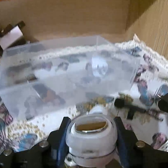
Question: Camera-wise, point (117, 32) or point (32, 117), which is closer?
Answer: point (32, 117)

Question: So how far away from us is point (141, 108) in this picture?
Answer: 21.1 cm

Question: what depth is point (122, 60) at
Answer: 27.5 cm

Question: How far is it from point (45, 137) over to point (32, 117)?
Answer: 4.5 cm

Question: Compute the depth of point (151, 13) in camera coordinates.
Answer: 36.3 cm

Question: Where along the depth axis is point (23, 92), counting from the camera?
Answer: 15.9 cm

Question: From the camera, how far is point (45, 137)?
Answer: 17.4 cm

